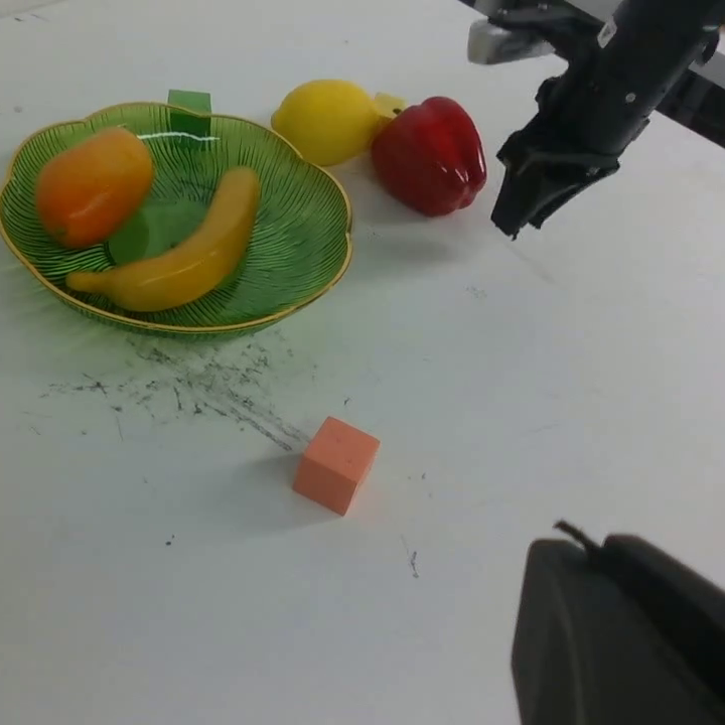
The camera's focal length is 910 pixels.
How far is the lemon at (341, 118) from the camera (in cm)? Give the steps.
True size ≈ 7.2 cm
Opposite edges: (303, 84), (369, 144)
Size in pixels = sqrt((369 - 303)^2 + (144 - 84)^2) = 89 px
Depth = focal length * true size / size in pixels = 910 * 7.2 / 89 = 73.6 cm
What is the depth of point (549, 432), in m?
0.610
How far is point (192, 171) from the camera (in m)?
0.723
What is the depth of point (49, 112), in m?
0.783
